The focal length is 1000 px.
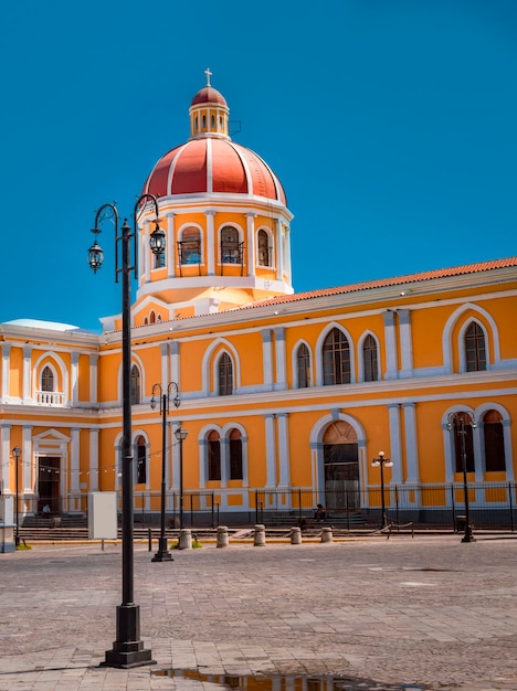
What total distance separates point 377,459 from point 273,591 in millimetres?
21494

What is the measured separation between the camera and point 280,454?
43688mm

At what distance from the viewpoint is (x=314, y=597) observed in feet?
51.6

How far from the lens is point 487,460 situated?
125ft

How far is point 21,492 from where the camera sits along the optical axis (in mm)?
47469

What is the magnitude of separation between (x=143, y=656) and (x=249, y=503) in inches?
1354

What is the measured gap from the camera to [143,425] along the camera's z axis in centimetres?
4944

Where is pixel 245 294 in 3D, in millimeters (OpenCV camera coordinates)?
(-659, -2664, 51656)

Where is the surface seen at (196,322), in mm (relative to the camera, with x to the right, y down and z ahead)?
(-2969, -1077, 47375)

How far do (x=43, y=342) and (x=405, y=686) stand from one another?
4274cm

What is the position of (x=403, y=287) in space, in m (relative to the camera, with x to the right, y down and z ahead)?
(5.88, -2.35, 40.34)

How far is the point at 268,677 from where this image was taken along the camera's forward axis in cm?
915

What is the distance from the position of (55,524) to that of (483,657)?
120ft

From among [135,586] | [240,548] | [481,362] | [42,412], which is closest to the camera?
[135,586]

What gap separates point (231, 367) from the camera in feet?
153

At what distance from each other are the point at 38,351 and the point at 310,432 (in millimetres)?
15149

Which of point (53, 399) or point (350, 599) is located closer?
point (350, 599)

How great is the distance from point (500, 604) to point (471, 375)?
24845 millimetres

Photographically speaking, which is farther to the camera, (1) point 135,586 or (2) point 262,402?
(2) point 262,402

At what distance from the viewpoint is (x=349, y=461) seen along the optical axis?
139ft

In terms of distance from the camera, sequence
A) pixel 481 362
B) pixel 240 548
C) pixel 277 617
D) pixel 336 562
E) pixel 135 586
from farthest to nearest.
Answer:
pixel 481 362 → pixel 240 548 → pixel 336 562 → pixel 135 586 → pixel 277 617

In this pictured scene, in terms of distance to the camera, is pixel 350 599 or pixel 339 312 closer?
pixel 350 599

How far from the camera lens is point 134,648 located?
10055mm
